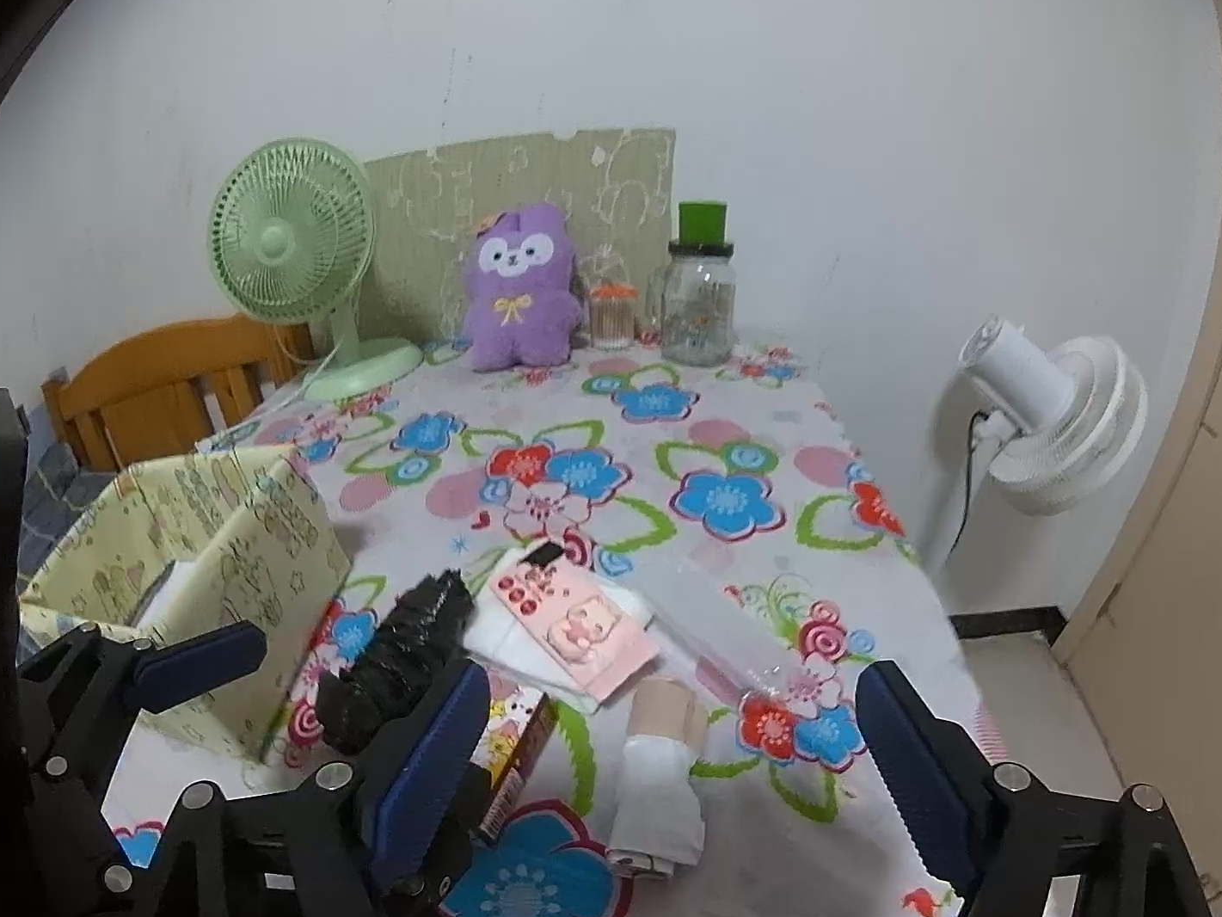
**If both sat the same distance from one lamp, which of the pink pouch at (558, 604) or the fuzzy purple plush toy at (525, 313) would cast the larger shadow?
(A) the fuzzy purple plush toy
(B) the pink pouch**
A

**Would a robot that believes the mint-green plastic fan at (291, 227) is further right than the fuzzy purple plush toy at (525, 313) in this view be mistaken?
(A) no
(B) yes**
B

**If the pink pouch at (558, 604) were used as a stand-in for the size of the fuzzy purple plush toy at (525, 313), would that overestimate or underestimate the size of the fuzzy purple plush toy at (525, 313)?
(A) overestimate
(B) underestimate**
B

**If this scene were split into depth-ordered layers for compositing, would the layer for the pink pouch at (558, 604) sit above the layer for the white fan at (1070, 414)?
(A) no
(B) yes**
B

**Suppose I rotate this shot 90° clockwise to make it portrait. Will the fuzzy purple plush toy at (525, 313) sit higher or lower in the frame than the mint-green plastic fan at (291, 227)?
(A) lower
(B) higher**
A

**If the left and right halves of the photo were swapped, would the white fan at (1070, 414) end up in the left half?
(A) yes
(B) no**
A

